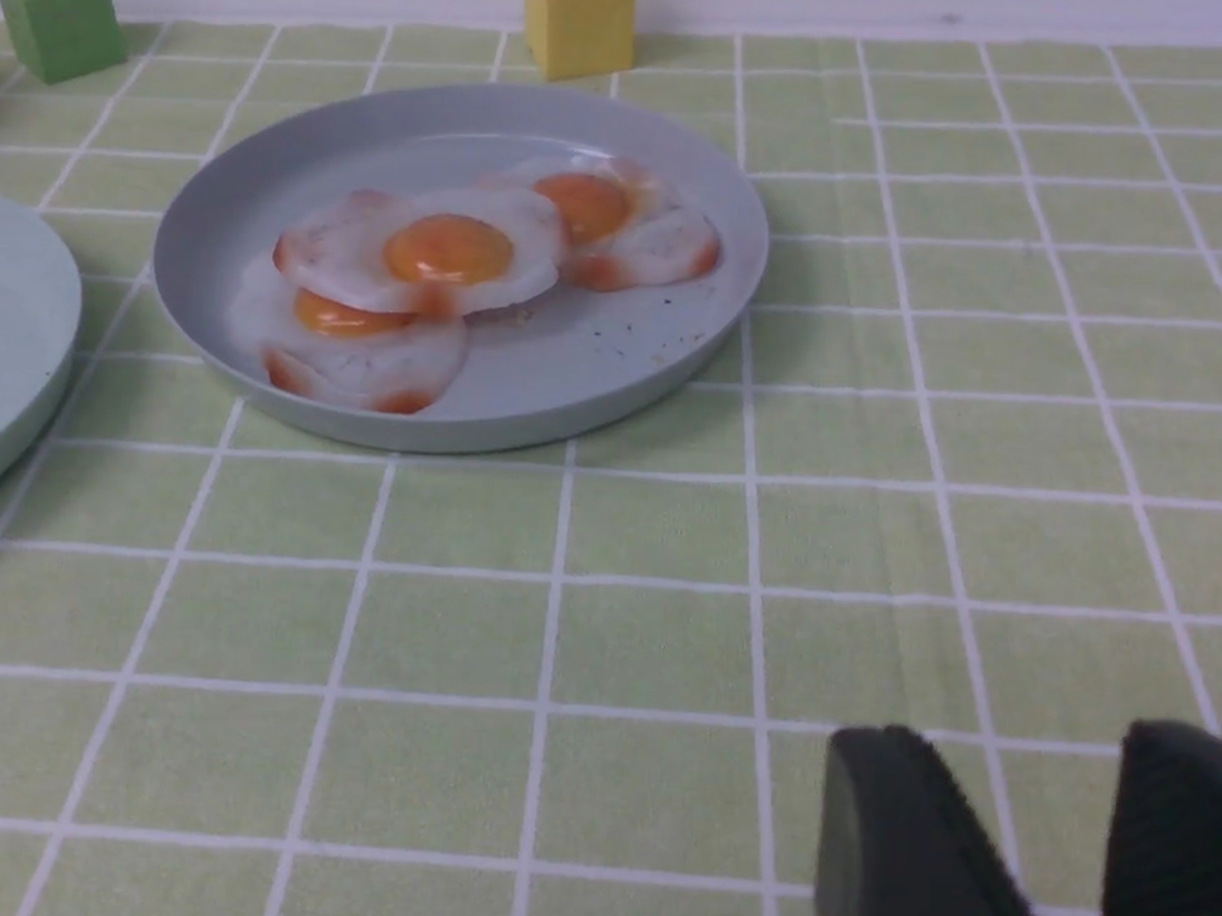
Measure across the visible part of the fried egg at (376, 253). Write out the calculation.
Real size ≈ 8.7 cm
Edge pixels: (272, 257), (566, 248)
Size in the image = √((566 − 272)² + (257 − 248)²) = 294 px
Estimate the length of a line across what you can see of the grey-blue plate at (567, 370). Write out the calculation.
Real size ≈ 18.3 cm
Edge pixels: (159, 292), (768, 245)
Size in the image = √((768 − 159)² + (292 − 245)²) = 611 px
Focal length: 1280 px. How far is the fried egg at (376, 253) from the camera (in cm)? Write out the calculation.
Distance from the camera = focal length × real size ÷ size in the image = 1280 × 8.7 ÷ 294 = 37.9 cm
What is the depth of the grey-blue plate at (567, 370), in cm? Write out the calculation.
Distance from the camera = focal length × real size ÷ size in the image = 1280 × 18.3 ÷ 611 = 38.3 cm
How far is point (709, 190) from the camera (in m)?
0.42
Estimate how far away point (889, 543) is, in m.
0.32
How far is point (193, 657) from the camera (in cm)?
29.9
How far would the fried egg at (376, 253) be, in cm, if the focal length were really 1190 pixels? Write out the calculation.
Distance from the camera = focal length × real size ÷ size in the image = 1190 × 8.7 ÷ 294 = 35.2 cm
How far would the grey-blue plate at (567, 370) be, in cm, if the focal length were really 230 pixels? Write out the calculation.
Distance from the camera = focal length × real size ÷ size in the image = 230 × 18.3 ÷ 611 = 6.9 cm
